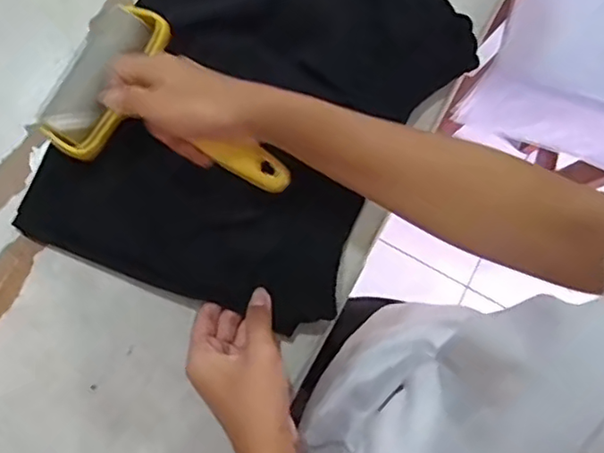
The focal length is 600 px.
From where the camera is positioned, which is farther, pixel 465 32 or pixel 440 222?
pixel 465 32

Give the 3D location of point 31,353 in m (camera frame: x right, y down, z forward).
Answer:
(-0.193, 0.091, 0.406)

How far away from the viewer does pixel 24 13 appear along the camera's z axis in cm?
45.2

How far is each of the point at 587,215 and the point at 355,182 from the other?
0.123m

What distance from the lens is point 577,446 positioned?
21.5 cm

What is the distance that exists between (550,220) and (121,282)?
27.6cm

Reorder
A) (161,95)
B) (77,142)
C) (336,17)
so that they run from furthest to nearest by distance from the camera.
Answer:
(336,17), (77,142), (161,95)

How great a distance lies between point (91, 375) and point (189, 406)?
0.239ft

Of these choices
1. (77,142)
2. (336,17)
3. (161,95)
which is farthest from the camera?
(336,17)

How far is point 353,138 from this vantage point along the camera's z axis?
0.363m

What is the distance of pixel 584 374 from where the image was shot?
0.744ft

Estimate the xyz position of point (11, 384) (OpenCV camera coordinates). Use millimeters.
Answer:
(-206, 112, 401)

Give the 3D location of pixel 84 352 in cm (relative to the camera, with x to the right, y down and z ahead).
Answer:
(-15.6, 9.0, 41.3)

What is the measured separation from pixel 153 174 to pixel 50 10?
17.5 cm

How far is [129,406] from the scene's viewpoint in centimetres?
41.0

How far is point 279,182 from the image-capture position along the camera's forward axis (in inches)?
15.83

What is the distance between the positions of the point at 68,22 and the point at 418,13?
11.00 inches

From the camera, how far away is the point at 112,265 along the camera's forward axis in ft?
1.374

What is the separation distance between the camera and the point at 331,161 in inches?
14.63

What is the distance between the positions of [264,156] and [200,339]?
0.130 m

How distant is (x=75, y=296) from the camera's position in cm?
41.7

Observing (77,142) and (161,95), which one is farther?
(77,142)

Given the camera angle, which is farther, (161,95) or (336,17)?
(336,17)
